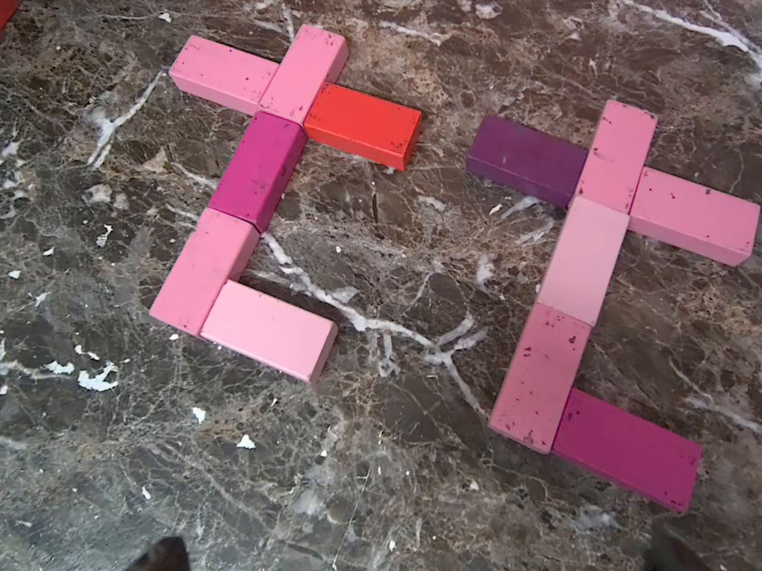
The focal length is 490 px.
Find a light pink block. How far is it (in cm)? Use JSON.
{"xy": [311, 66], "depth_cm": 28.4}
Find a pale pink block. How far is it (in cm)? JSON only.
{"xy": [689, 215], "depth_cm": 25.0}
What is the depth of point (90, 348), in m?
0.254
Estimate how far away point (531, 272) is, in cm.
25.9
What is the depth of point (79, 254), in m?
0.270
